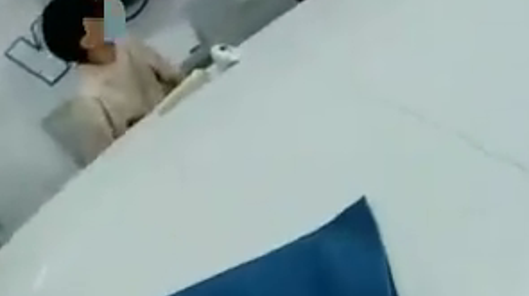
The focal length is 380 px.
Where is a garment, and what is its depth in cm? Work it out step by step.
Pixel: (122, 88)
Endpoints: (75, 122), (157, 54)
Size in the image = sqrt((157 - 75)**2 + (122 - 54)**2) = 107 px
Actual size ~ 41.3 cm
Distance = focal length * actual size / size in the image = 380 * 41.3 / 107 = 146.7 cm
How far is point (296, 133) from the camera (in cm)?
33.9
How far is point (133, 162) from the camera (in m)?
0.686
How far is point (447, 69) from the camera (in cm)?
25.4
